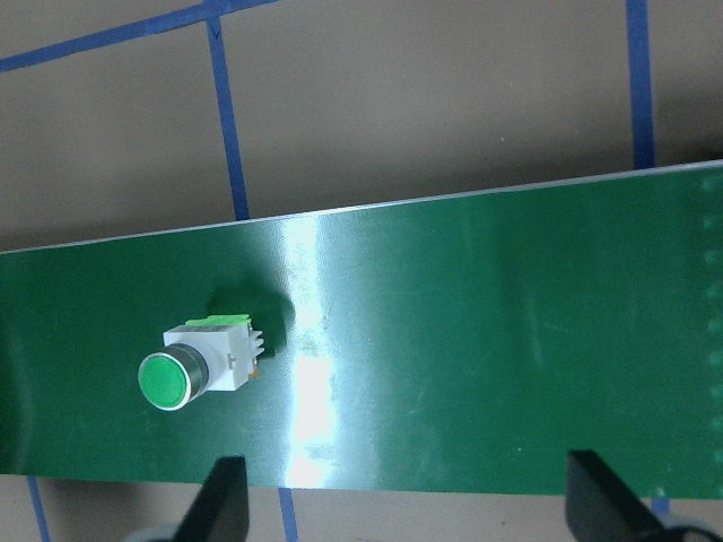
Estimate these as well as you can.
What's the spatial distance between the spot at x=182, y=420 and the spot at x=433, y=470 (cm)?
15 centimetres
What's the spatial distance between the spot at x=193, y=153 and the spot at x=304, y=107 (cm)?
8 centimetres
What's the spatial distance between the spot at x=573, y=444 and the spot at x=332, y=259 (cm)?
14 centimetres
